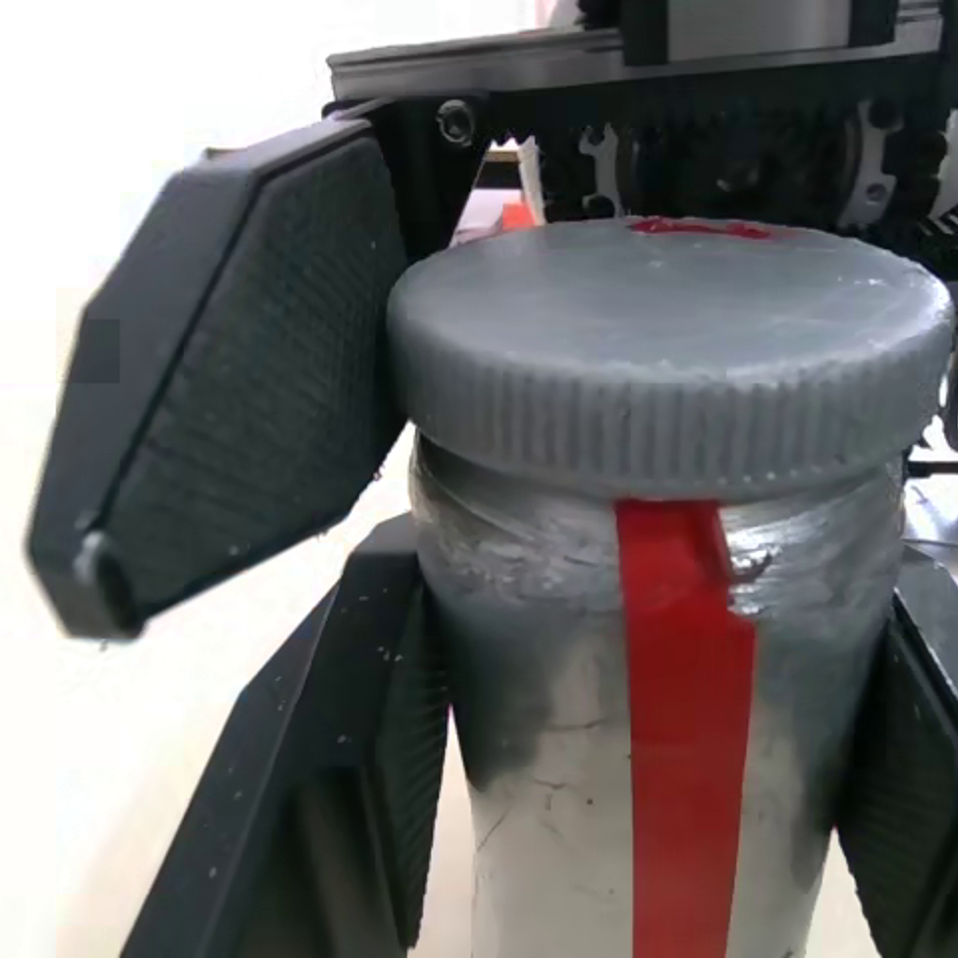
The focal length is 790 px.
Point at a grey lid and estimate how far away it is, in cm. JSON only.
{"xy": [613, 358], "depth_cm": 5.5}
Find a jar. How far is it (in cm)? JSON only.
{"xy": [667, 414], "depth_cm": 5.3}
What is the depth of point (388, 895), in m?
0.066
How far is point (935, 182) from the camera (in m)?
0.106
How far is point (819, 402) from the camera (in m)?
0.054
